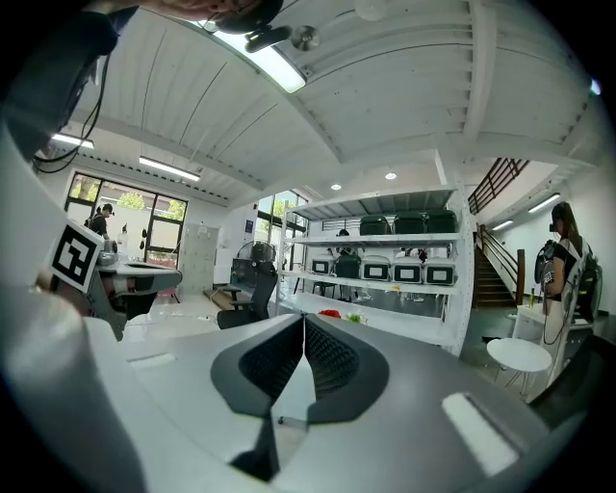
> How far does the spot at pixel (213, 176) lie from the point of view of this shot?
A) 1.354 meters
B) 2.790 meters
B)
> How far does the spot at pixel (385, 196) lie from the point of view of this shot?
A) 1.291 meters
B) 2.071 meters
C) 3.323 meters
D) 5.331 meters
A)
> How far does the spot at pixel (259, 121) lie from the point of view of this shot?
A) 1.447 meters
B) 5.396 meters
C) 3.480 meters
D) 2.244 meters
A)
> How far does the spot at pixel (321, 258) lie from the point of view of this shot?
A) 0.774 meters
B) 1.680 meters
B)
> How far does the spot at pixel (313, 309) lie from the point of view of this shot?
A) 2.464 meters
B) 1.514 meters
B)
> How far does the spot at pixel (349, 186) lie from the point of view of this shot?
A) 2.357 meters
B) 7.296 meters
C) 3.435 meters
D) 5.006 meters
D)
